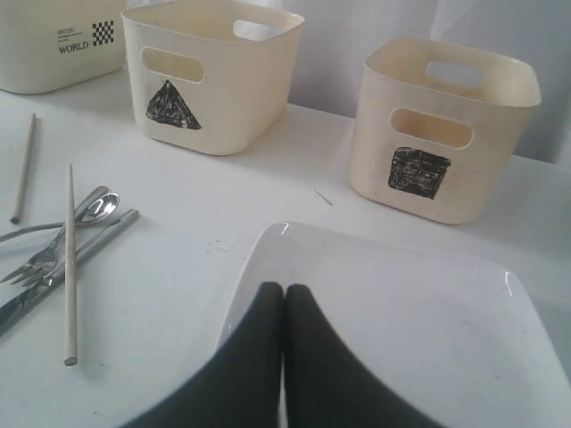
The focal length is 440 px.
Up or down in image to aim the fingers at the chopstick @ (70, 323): down
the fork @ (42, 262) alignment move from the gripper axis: 0.194 metres left, 0.107 metres down
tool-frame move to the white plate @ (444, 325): 0.133 metres right, 0.154 metres down, 0.196 metres forward
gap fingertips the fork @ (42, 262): 0.312 metres
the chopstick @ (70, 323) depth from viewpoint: 0.315 metres
